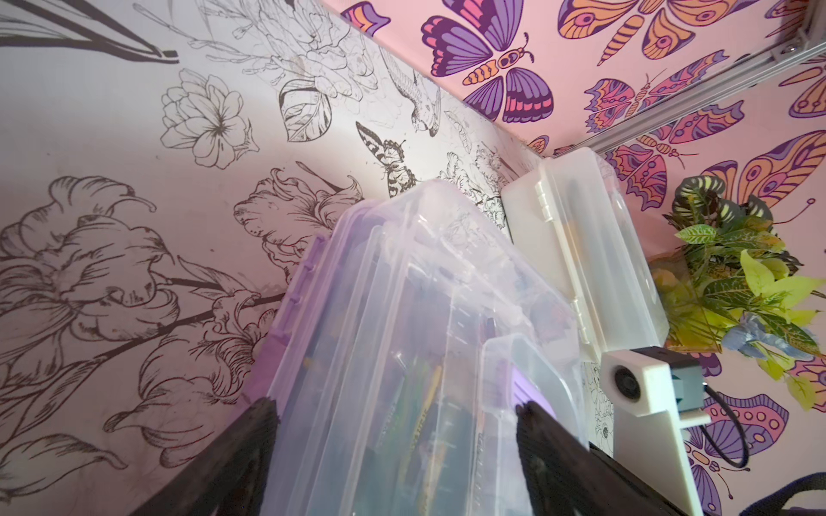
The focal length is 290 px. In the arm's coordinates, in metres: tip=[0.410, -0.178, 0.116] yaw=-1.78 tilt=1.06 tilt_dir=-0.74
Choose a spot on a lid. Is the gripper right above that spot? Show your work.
Lid: pixel (569, 219)
Where the gripper would land: (276, 399)
Gap right in the picture ≈ 0.326 m
Gap up in the picture ≈ 0.192 m
Picture right, in the arm's axes = (cos(yaw), sin(yaw)) = (cos(-1.78), sin(-1.78)) = (-0.208, -0.978)
Picture up, in the arm's axes = (-sin(yaw), cos(yaw)) = (0.978, -0.208)
Move = gap right · picture right + gap up · picture up = 0.326 · (-0.208, -0.978) + 0.192 · (0.978, -0.208) = (0.120, -0.359) m
New position = tip + move = (0.410, -0.178) + (0.120, -0.359) = (0.530, -0.537) m
Distance to move = √(0.120² + (-0.359)²) = 0.379 m
Lined up (within 0.02 m)? 0.379 ≥ 0.02, so no
